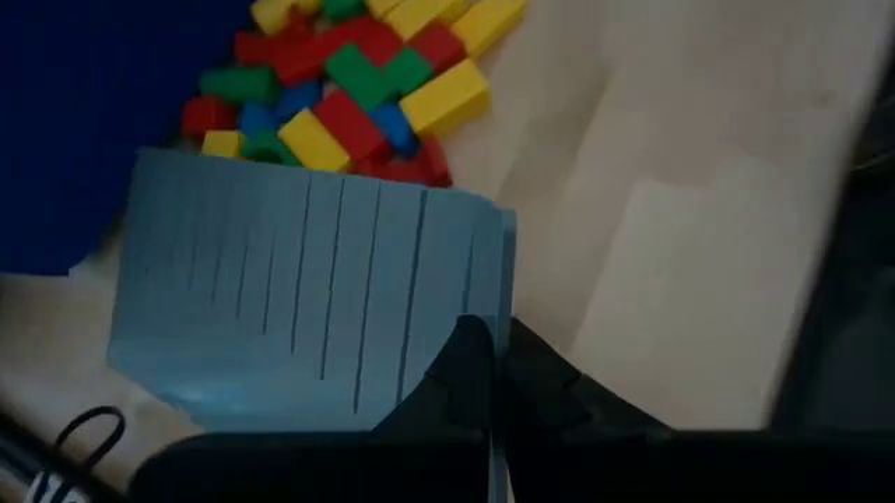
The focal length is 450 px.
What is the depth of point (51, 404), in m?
0.364
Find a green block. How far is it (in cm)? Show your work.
Pixel: (355, 74)
Edges: (348, 93), (375, 66)
Size in the image = √((375 - 348)² + (93 - 66)²) = 38 px
Actual size ≈ 2.9 cm
Distance = focal length × actual size / size in the image = 450 × 2.9 / 38 = 34.3 cm
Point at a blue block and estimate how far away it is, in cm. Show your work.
Pixel: (389, 119)
Edges: (381, 107), (416, 152)
Size in the image = √((416 - 381)² + (152 - 107)²) = 57 px
Actual size ≈ 4.2 cm
Distance = focal length × actual size / size in the image = 450 × 4.2 / 57 = 33.2 cm
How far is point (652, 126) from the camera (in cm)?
32.6
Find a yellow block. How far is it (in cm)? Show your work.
Pixel: (452, 99)
Edges: (413, 125), (486, 79)
Size in the image = √((486 - 413)² + (125 - 79)²) = 86 px
Actual size ≈ 6.2 cm
Distance = focal length × actual size / size in the image = 450 × 6.2 / 86 = 32.4 cm
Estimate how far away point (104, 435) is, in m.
0.349
